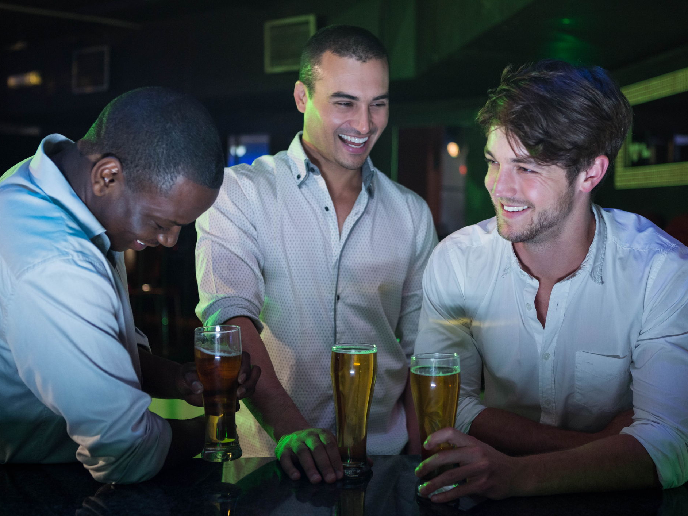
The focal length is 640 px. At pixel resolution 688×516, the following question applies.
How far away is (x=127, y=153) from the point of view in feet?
3.99

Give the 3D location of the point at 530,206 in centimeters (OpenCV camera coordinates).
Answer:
(48, -13, 166)

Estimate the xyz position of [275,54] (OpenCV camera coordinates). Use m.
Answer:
(-0.79, -2.34, 7.32)

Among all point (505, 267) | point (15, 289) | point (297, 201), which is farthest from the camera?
point (297, 201)

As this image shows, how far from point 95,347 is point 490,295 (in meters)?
1.05

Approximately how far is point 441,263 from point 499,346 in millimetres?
276

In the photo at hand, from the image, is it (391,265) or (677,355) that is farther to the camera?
(391,265)

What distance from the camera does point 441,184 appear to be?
26.7 ft

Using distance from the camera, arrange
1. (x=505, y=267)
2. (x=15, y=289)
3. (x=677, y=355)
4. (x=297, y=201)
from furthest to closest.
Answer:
(x=297, y=201) → (x=505, y=267) → (x=677, y=355) → (x=15, y=289)

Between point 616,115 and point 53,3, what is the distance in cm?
771

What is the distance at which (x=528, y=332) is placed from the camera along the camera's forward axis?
5.56ft

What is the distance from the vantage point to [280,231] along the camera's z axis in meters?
2.04

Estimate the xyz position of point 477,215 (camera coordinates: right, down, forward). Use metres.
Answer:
(1.67, -0.53, 7.93)

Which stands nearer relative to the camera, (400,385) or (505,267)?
(505,267)

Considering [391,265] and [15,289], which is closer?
[15,289]

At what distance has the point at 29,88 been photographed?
31.6 feet

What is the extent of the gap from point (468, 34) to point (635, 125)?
5.41 feet

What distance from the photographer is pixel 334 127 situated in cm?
205

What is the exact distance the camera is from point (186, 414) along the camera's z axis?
425cm

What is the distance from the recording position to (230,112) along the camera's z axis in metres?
8.97

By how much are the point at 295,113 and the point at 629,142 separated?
4.49m

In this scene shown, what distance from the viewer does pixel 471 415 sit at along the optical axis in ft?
5.04

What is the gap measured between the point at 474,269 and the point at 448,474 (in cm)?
79
